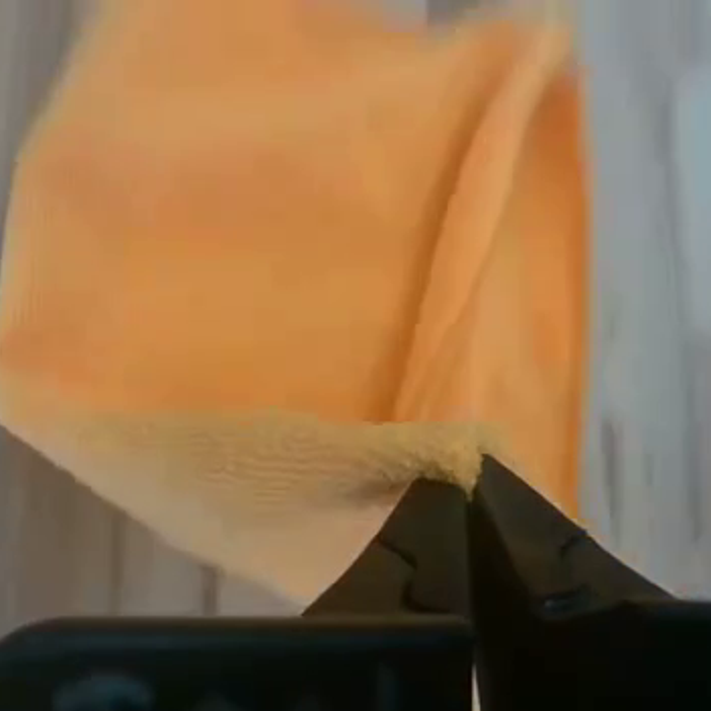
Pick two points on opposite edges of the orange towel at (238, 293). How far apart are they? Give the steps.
Actual size ≈ 19.2 cm
Edge pixels: (0, 274), (584, 322)
Size in the image = √((584 − 0)² + (322 − 274)²) = 586 px
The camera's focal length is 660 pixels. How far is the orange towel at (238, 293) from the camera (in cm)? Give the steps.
Distance from the camera = focal length × actual size / size in the image = 660 × 19.2 / 586 = 21.6 cm
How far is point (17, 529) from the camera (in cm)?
16.3
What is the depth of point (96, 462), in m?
0.158
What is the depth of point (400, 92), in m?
0.220
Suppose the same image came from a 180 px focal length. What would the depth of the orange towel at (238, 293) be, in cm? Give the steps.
Distance from the camera = focal length × actual size / size in the image = 180 × 19.2 / 586 = 5.9 cm
